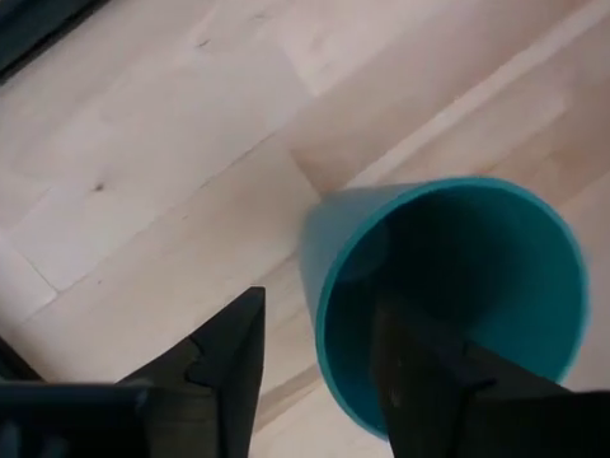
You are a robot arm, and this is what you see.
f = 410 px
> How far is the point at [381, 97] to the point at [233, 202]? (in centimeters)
Roughly 10.1 centimeters.
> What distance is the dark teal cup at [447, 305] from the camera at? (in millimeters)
Roughly 184 millimeters.
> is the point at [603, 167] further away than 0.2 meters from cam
Yep.
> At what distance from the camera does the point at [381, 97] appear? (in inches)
Roughly 9.1 inches.
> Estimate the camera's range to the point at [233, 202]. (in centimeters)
Roughly 22.9 centimeters.
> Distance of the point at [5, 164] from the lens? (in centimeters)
Roughly 20.5 centimeters.
